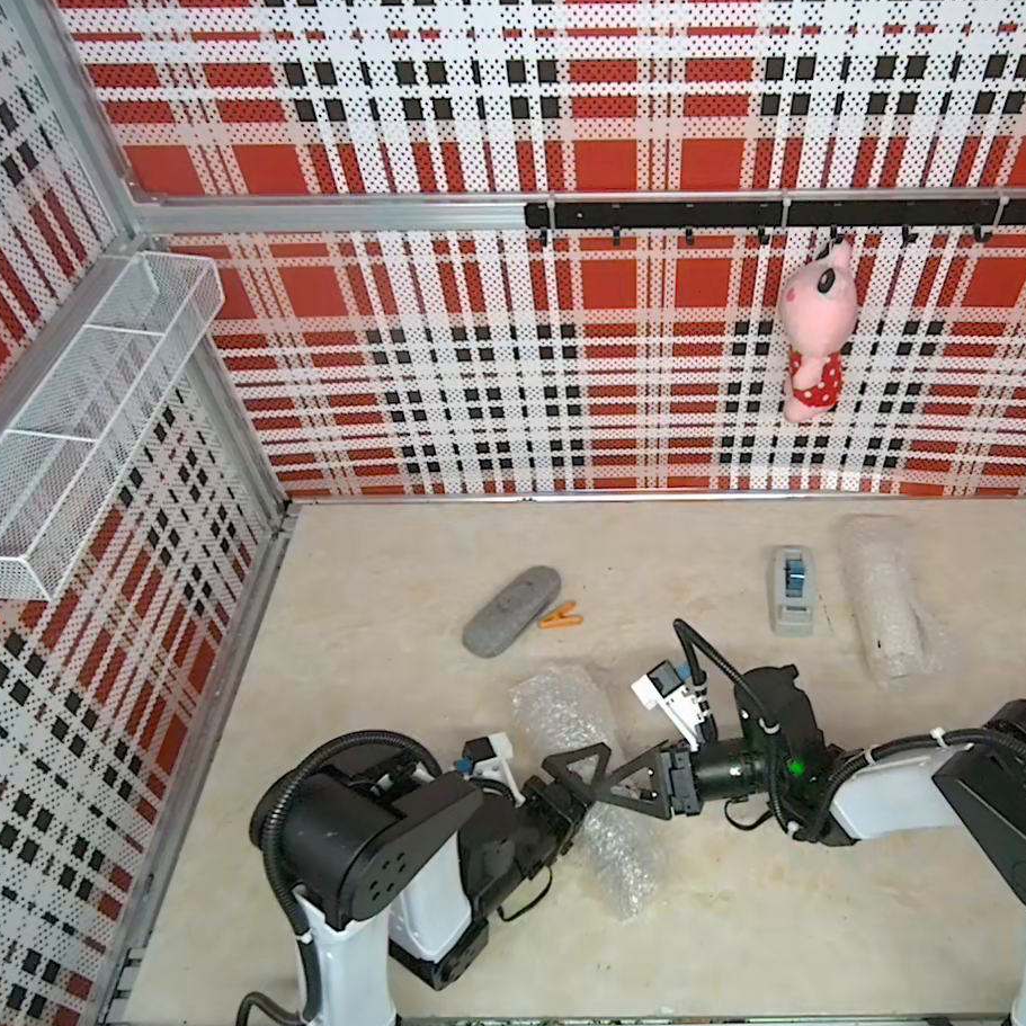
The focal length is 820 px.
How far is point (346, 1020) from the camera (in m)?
0.603
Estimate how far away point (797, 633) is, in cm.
107.7
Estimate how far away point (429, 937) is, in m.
0.664
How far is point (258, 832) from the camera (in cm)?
51.8
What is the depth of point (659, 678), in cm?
82.1
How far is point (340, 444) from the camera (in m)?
1.200
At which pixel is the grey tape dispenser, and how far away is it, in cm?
(793, 570), 108.1 cm
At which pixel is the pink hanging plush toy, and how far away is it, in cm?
(814, 313), 92.4 cm
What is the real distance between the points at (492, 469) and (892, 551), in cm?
59.9
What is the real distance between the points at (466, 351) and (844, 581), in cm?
59.3
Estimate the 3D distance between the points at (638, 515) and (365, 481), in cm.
42.2
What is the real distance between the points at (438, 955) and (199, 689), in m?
0.595
